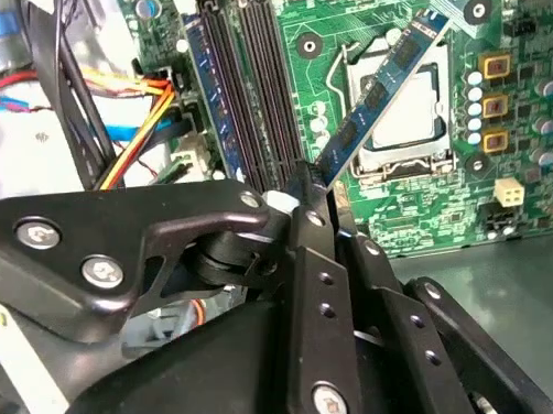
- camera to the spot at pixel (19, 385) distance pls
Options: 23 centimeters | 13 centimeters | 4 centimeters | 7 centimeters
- 7 centimeters
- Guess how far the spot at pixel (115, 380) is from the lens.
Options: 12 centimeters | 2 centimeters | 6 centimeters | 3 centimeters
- 6 centimeters
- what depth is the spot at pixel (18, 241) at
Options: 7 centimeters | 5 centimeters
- 7 centimeters
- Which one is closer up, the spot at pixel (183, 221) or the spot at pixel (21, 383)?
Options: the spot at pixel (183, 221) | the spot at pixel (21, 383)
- the spot at pixel (21, 383)
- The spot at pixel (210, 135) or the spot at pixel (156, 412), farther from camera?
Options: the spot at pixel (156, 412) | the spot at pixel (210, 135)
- the spot at pixel (210, 135)
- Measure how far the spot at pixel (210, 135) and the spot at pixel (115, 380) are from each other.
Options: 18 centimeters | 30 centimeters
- 18 centimeters
